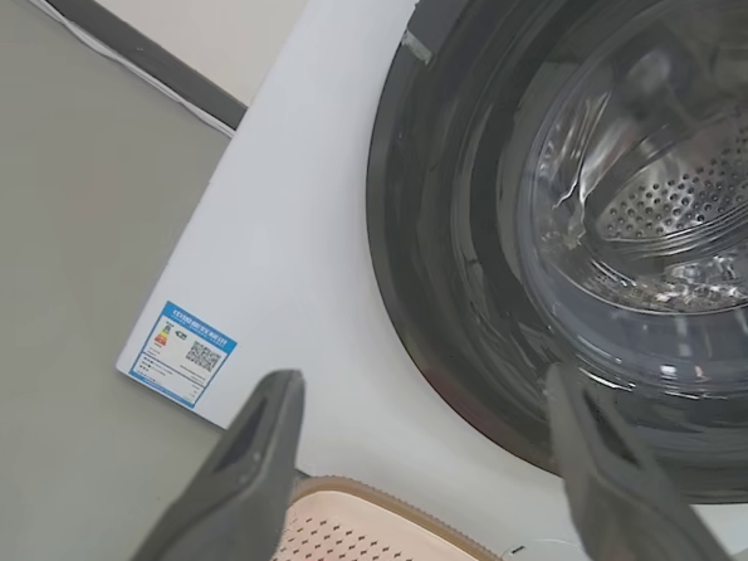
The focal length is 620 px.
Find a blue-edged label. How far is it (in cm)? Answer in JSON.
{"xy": [187, 349], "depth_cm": 52.2}
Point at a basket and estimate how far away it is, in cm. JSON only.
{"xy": [355, 531], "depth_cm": 52.8}
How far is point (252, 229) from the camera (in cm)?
45.1
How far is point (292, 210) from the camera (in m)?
0.438
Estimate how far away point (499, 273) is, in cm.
44.8
